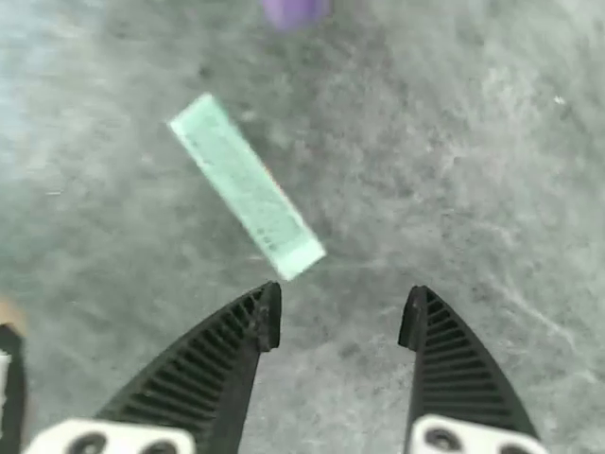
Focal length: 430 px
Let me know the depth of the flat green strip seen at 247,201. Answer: 14.2 cm.
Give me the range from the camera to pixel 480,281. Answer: 14.4 cm.
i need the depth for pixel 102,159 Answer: 14.2 cm.
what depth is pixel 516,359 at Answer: 14.7 cm.
